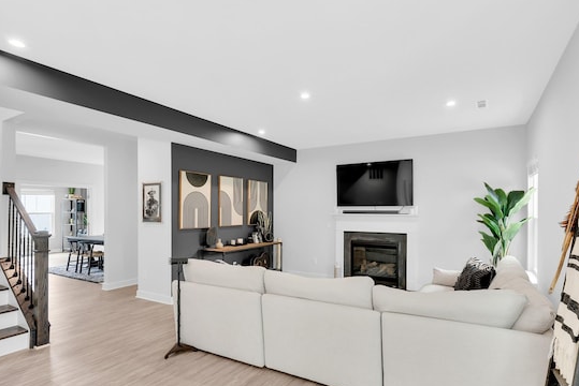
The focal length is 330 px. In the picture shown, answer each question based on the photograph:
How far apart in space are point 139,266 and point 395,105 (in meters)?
4.41

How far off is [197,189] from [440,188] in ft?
12.9

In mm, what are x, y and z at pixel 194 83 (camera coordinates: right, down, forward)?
(-910, -1060, 3232)

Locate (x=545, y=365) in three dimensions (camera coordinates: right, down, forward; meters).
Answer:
(1.44, 0.97, 1.74)

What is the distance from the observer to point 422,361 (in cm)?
205

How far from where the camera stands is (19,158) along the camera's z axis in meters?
8.40

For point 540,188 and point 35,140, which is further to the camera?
point 35,140

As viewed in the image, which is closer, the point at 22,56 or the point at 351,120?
the point at 22,56

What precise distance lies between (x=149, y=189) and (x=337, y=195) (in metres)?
3.22

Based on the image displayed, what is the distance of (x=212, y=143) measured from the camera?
4.73 meters

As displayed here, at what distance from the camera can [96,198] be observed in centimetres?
1067

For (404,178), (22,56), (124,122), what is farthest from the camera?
(404,178)

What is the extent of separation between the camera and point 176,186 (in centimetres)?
495

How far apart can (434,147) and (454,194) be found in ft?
2.77

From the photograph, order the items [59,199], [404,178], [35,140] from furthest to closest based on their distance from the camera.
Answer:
[59,199]
[35,140]
[404,178]

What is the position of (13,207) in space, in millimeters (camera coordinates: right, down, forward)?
(-3291, 181, 3988)

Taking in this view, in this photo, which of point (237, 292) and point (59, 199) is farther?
point (59, 199)

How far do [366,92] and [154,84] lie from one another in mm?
2135

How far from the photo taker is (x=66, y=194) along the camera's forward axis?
11187 millimetres

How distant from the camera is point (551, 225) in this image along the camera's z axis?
2692 mm

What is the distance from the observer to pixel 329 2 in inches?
78.1

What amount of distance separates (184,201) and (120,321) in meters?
1.83

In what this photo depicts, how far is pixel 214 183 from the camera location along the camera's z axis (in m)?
5.59
